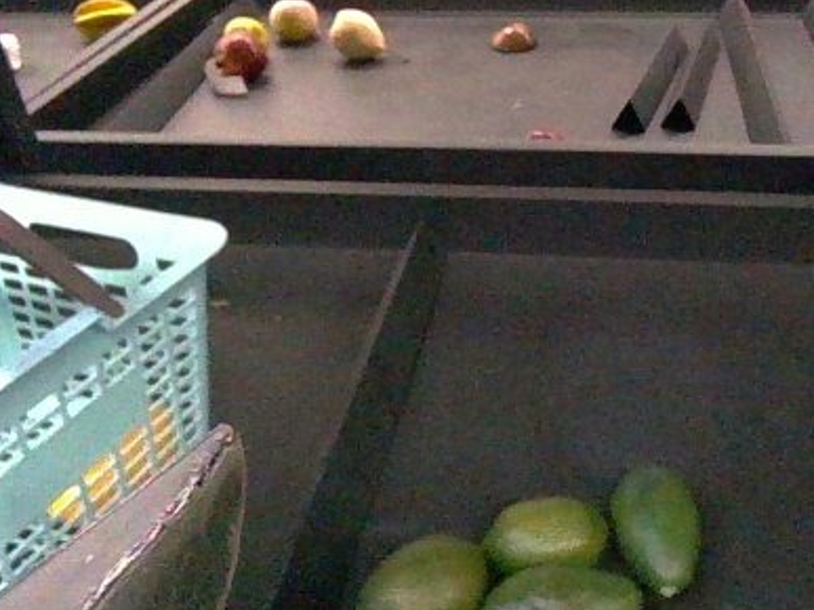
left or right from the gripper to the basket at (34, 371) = Left
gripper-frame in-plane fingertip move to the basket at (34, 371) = Left 10.2 inches / down 7.5 inches
